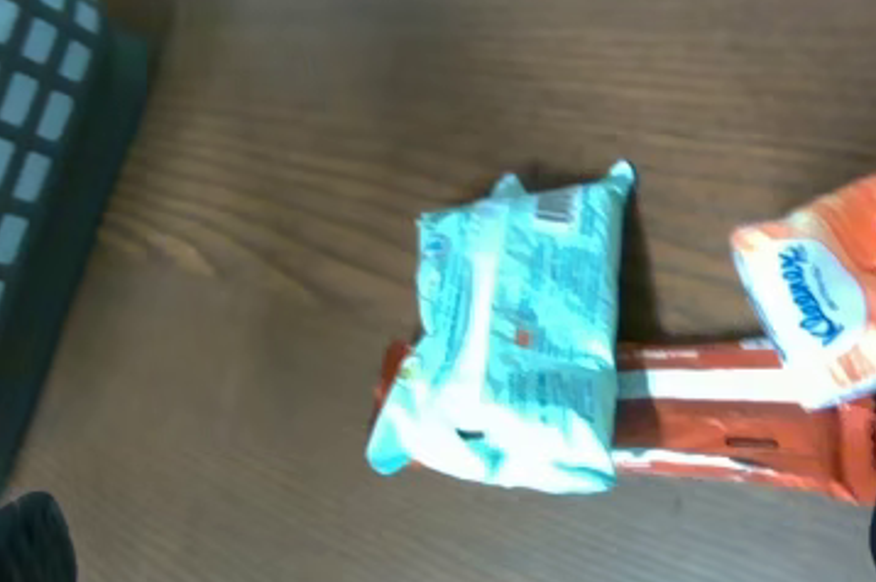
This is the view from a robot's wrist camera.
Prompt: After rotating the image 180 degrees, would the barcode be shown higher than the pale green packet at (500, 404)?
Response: No.

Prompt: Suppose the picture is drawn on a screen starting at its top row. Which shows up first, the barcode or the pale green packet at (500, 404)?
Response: The barcode.

